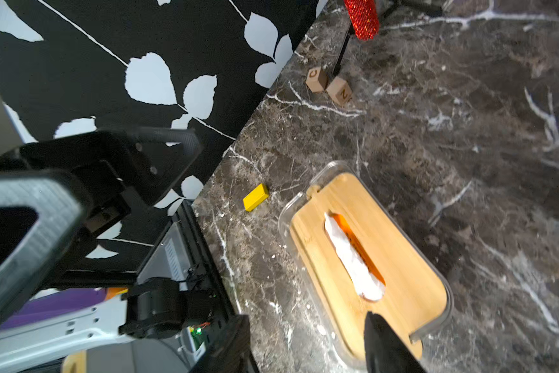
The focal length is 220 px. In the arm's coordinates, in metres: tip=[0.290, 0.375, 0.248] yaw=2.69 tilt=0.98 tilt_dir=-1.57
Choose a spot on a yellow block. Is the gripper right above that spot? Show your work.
Yellow block: at (258, 195)
Spot straight below the gripper: (386, 306)
Error right in the picture: about -0.252 m
Error up in the picture: about 0.186 m
Picture right, in the arm's axes = (cos(yaw), sin(yaw)) = (cos(2.69), sin(2.69)) = (-0.900, 0.436)
Picture up, in the arm's axes = (-sin(yaw), cos(yaw)) = (-0.436, -0.900)
Move = error right * picture right + error up * picture up = -0.252 * (-0.900, 0.436) + 0.186 * (-0.436, -0.900) = (0.146, -0.277) m
New position = tip + move = (0.290, 0.375) + (0.146, -0.277) = (0.436, 0.098) m
Distance to move = sqrt(0.146^2 + (-0.277)^2) = 0.313 m
Lined up (within 0.02 m)? 0.313 >= 0.02, so no
